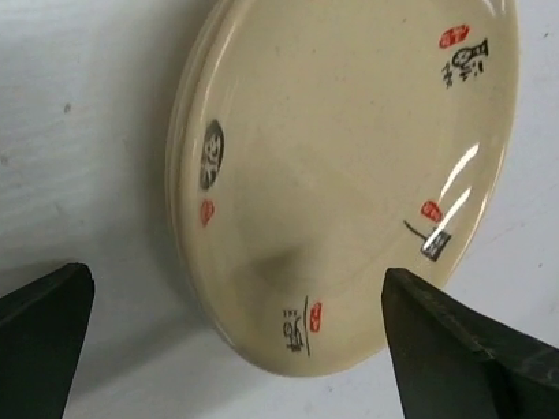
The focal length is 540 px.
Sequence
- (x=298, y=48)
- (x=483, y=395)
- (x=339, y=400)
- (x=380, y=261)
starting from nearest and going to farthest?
(x=483, y=395) < (x=298, y=48) < (x=380, y=261) < (x=339, y=400)

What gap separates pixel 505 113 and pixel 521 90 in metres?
0.06

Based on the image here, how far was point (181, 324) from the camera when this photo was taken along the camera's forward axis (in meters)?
0.18

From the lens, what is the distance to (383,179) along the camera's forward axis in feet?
0.69

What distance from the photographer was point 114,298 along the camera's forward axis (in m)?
0.16

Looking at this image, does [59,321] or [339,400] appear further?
[339,400]

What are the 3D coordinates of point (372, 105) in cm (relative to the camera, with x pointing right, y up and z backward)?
(3.4, 3.8, -19.9)

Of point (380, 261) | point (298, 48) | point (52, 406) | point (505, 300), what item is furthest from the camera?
point (505, 300)

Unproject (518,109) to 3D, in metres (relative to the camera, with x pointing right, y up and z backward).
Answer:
(0.117, 0.049, -0.268)

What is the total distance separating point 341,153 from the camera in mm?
198

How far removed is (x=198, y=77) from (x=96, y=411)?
11.0cm

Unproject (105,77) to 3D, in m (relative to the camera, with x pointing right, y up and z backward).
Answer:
(-0.045, 0.035, -0.139)

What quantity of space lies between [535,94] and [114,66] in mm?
217

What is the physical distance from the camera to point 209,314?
155mm

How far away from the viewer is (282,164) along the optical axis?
7.21 inches

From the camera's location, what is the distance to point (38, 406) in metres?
0.11

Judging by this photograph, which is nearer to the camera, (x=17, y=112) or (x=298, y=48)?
(x=17, y=112)

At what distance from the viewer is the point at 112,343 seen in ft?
0.53

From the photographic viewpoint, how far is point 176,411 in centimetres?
18.7

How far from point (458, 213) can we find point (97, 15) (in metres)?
0.16

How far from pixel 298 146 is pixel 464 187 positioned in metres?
0.08

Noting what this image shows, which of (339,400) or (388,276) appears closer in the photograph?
(388,276)
